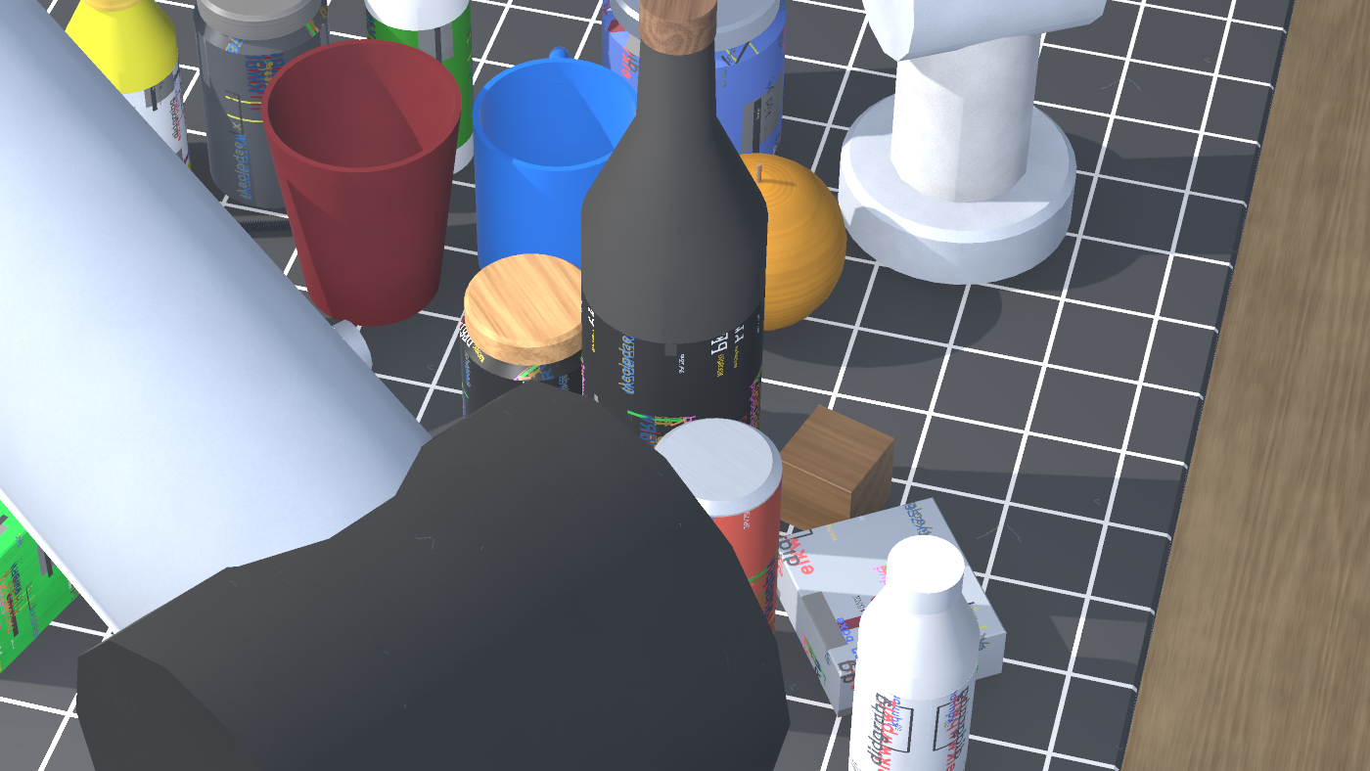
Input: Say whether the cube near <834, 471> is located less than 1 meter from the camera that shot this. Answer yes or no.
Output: no
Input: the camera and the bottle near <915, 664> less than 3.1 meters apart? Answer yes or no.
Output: yes
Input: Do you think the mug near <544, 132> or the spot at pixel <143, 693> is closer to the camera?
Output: the spot at pixel <143, 693>
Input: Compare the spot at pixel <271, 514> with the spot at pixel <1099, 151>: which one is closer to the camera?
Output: the spot at pixel <271, 514>
